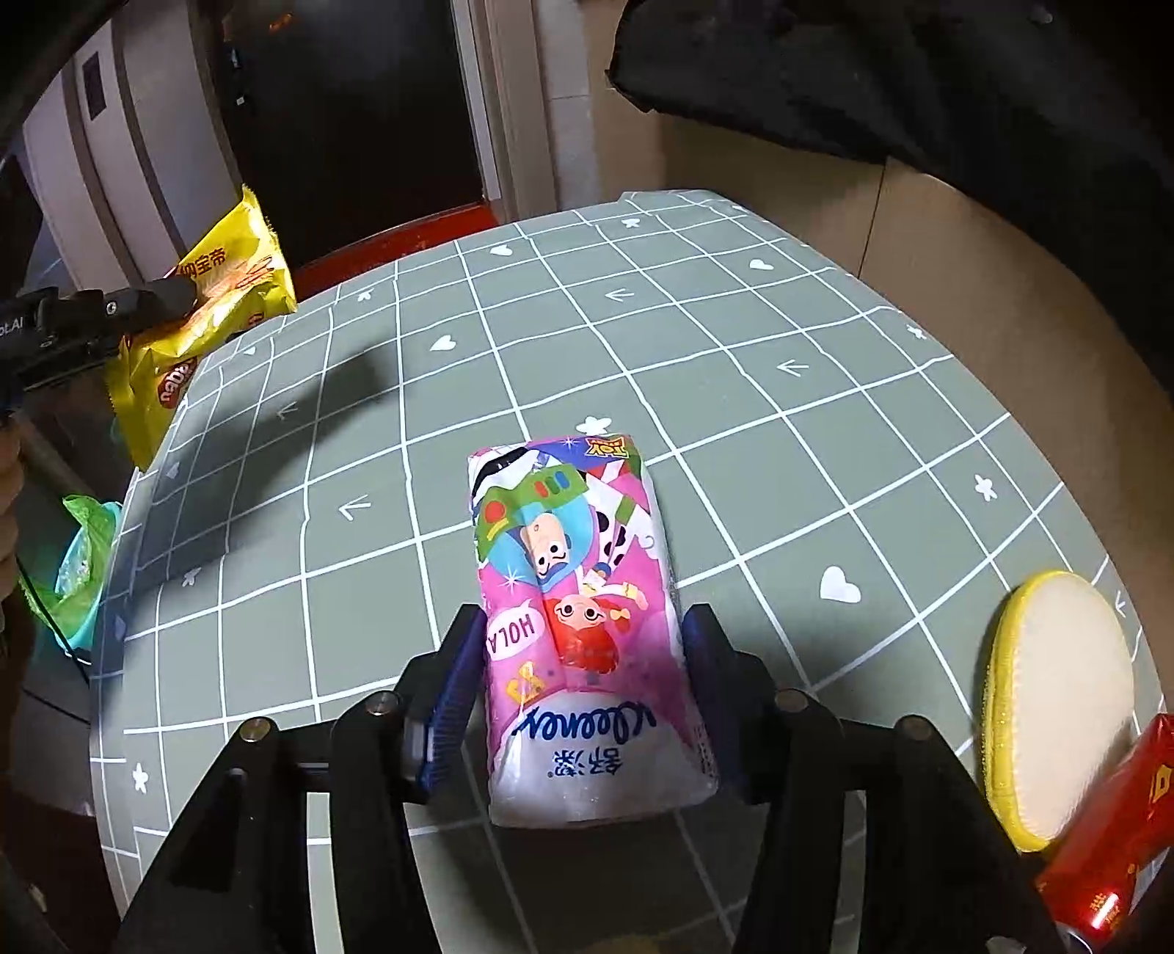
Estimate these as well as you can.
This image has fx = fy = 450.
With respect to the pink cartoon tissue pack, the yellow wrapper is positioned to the left in the frame.
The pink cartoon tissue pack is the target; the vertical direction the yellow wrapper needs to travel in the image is down.
